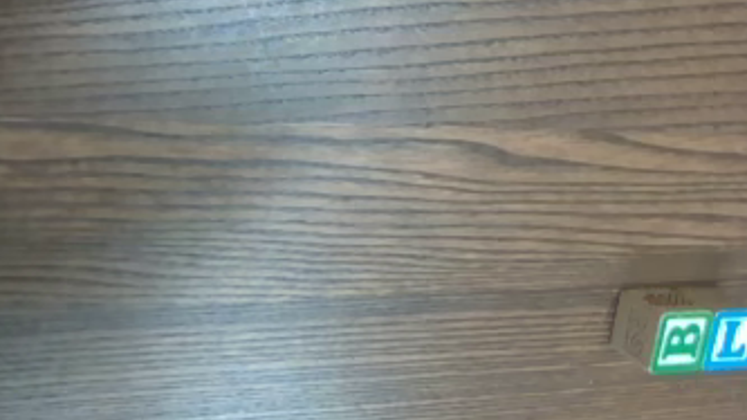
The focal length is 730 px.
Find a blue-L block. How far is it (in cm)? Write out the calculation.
Pixel: (736, 342)
Opposite edges: (729, 370), (742, 308)
Size in pixels = sqrt((742 - 729)^2 + (370 - 308)^2) = 63 px
Physical size ≈ 3.0 cm
Depth = focal length * physical size / size in pixels = 730 * 3.0 / 63 = 34.8 cm
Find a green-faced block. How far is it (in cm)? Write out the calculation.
Pixel: (685, 324)
Opposite edges: (676, 371), (687, 311)
Size in pixels = sqrt((687 - 676)^2 + (371 - 311)^2) = 61 px
Physical size ≈ 2.9 cm
Depth = focal length * physical size / size in pixels = 730 * 2.9 / 61 = 34.7 cm
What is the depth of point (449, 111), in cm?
29.7
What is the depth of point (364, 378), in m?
0.32
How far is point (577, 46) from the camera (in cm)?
30.6
